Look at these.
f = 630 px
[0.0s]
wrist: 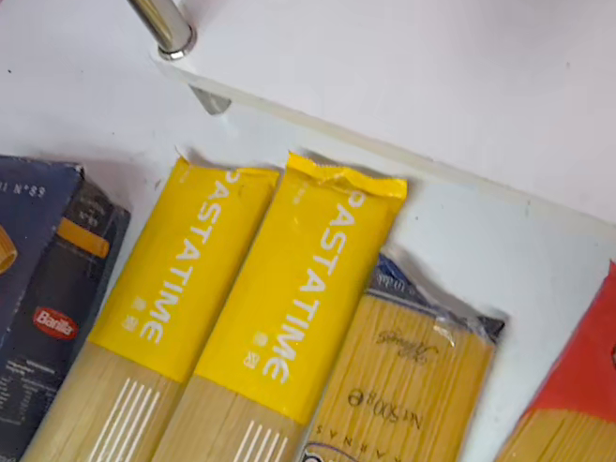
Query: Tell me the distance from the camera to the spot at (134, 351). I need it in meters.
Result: 0.417 meters
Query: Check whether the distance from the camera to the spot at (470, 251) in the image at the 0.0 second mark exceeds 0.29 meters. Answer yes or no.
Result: yes
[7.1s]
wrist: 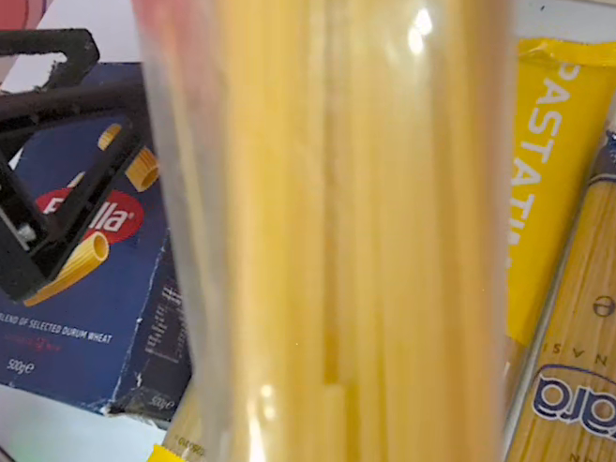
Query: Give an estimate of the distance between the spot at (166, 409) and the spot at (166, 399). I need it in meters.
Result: 0.006 meters
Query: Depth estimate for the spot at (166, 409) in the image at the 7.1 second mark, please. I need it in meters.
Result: 0.347 meters
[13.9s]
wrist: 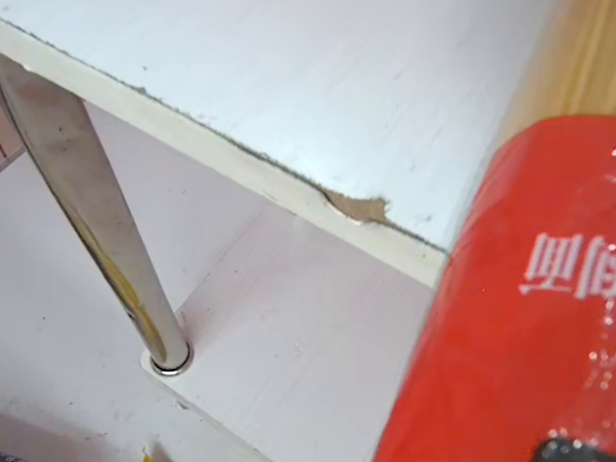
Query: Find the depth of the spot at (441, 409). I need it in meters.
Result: 0.092 meters
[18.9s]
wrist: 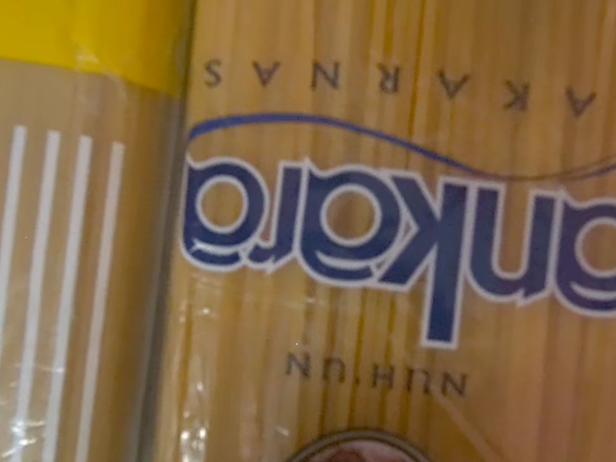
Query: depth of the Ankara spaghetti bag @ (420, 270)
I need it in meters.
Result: 0.095 meters
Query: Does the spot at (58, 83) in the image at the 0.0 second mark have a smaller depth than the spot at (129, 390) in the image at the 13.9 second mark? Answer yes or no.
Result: no
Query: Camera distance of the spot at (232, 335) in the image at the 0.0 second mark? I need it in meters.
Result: 0.398 meters
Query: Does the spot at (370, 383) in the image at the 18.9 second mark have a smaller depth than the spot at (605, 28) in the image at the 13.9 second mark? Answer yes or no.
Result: yes
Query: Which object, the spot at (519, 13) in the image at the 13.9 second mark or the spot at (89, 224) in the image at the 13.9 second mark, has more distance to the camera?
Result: the spot at (89, 224) in the image at the 13.9 second mark
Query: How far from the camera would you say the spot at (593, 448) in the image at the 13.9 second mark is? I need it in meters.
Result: 0.079 meters
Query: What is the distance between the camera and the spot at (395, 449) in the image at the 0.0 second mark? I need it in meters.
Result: 0.337 meters
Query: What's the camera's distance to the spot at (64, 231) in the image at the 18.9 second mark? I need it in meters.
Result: 0.115 meters
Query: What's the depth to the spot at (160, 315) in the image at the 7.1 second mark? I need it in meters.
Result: 0.337 meters
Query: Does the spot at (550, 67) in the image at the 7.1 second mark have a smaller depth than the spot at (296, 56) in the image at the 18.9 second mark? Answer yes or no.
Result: no
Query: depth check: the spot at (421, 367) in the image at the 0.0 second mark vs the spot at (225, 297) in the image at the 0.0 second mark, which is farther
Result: the spot at (225, 297) in the image at the 0.0 second mark
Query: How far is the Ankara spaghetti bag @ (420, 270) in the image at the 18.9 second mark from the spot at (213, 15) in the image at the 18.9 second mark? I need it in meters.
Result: 0.052 meters
